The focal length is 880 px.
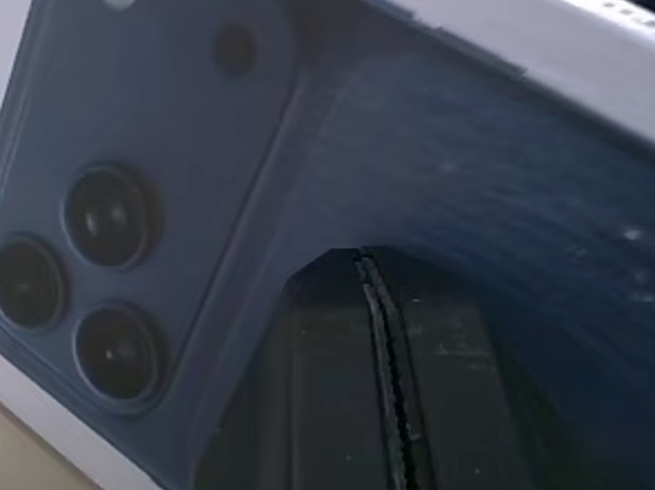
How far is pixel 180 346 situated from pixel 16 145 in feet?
0.121

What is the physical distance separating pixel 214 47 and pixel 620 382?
6.0 cm

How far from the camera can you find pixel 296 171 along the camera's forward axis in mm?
105

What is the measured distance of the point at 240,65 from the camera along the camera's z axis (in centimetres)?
10.4

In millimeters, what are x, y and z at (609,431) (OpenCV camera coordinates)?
(30, 20, 96)

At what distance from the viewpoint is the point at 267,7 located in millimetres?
101

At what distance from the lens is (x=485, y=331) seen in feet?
0.265

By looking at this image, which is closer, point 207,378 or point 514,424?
point 514,424

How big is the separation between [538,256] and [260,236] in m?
0.033

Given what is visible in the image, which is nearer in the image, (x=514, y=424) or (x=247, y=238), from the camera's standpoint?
(x=514, y=424)

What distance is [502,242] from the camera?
0.096m

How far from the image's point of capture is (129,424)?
119 mm

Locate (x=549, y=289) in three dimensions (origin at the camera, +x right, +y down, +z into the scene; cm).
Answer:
(2.4, 0.5, 9.5)

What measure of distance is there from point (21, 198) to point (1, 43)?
2.2cm

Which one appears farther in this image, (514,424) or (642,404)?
(642,404)

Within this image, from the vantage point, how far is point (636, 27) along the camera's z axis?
0.087 metres

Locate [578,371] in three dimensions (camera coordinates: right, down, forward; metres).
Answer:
(0.027, 0.013, 0.095)

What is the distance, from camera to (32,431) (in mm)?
134

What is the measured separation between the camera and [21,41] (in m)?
0.116

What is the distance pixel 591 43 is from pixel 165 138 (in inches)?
2.07
